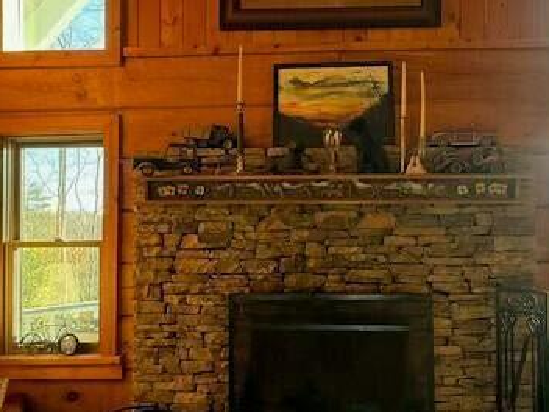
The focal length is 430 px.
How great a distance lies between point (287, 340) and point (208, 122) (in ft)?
4.20

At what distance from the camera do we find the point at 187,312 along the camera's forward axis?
2.28 meters

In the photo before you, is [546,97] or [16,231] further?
[16,231]

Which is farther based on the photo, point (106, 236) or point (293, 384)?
point (106, 236)

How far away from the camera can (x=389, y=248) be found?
7.11ft

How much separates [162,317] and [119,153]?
0.95 m

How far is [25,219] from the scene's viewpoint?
8.88 ft

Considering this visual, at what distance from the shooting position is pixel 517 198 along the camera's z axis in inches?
81.1

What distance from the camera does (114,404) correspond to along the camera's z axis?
245 centimetres

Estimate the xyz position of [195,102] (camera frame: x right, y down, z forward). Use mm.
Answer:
(-425, -579, 2508)

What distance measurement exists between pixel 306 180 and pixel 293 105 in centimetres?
49

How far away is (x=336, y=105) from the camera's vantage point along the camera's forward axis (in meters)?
2.36

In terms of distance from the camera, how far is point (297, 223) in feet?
7.39

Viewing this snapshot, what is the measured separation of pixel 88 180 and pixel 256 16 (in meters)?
1.36

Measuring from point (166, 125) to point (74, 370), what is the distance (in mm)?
1449

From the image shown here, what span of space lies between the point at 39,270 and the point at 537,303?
2716 mm

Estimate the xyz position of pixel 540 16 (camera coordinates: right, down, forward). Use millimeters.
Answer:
(1485, -1050, 2265)

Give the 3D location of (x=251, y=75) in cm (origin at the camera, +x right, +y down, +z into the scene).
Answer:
(-11, -73, 247)

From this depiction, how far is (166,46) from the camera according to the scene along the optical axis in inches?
101

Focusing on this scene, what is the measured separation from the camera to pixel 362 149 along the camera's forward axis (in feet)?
7.29
